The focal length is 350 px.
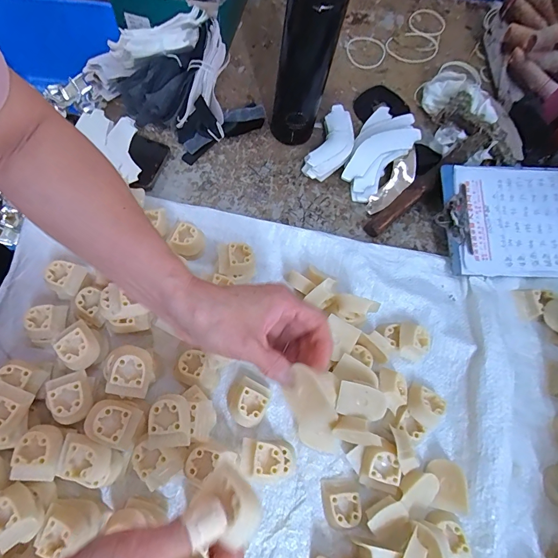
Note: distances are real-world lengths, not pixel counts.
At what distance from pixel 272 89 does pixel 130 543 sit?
58.4 cm

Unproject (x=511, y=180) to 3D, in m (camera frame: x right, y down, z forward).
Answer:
(0.306, -0.132, 0.497)

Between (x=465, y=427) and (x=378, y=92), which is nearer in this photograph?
(x=465, y=427)

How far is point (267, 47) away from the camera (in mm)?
592

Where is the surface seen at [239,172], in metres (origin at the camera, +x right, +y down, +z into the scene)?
(-0.059, -0.155, 0.505)

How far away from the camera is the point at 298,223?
486 millimetres

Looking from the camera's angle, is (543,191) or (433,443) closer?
(433,443)

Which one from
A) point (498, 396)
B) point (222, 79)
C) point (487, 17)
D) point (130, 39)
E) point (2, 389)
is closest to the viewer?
point (2, 389)

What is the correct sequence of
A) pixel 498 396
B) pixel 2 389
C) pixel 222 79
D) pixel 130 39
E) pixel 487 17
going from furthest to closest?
1. pixel 487 17
2. pixel 222 79
3. pixel 130 39
4. pixel 498 396
5. pixel 2 389

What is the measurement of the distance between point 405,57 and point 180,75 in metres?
0.397

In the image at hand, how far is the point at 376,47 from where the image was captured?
0.630 meters

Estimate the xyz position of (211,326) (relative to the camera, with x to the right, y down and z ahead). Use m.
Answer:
(-0.048, 0.033, 0.244)

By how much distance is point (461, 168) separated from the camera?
491mm

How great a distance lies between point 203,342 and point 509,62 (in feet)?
2.112

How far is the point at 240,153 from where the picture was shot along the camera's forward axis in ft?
1.697

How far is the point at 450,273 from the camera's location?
1.555ft

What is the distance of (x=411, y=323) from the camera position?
43.5cm

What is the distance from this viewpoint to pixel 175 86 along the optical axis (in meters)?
0.472

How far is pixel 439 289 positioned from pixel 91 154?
0.422 m

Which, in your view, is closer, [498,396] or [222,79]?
[498,396]

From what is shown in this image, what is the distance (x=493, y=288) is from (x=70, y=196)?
483 mm

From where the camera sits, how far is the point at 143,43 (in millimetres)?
478

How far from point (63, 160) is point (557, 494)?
1.879ft
